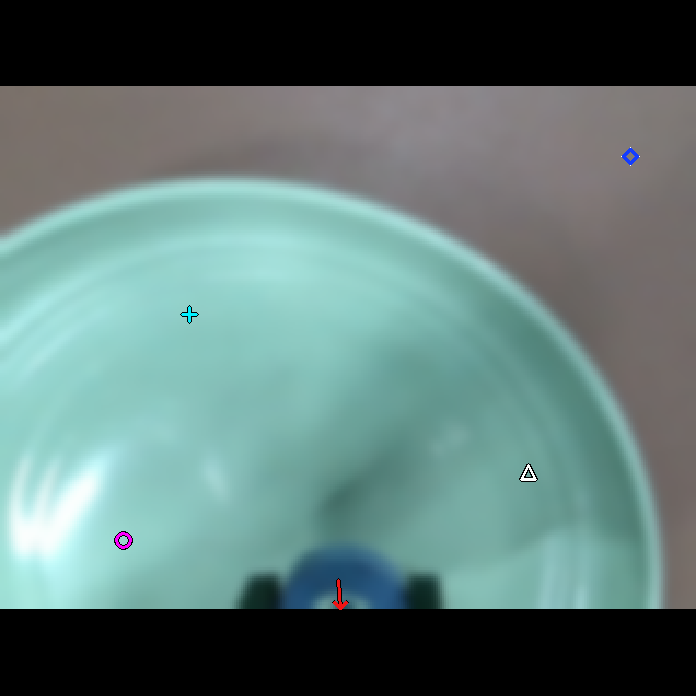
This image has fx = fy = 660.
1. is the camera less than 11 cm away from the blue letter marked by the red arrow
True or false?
false
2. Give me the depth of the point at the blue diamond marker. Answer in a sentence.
The estimated depth of the point at the blue diamond marker from the camera is 16.0 cm.
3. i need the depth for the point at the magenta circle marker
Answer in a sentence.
The estimated depth of the point at the magenta circle marker from the camera is 17.7 cm.
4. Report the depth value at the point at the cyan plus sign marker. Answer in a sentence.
Relative to the camera, the point at the cyan plus sign marker sits at a depth of 16.6 cm.
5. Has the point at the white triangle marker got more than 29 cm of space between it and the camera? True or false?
false
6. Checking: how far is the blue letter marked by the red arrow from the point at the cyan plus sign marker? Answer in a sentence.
Between the blue letter marked by the red arrow and the point at the cyan plus sign marker, the distance is 7.9 cm.
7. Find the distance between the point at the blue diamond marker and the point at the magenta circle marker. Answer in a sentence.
Measured point to point, the point at the blue diamond marker and the point at the magenta circle marker are 16.4 cm apart.
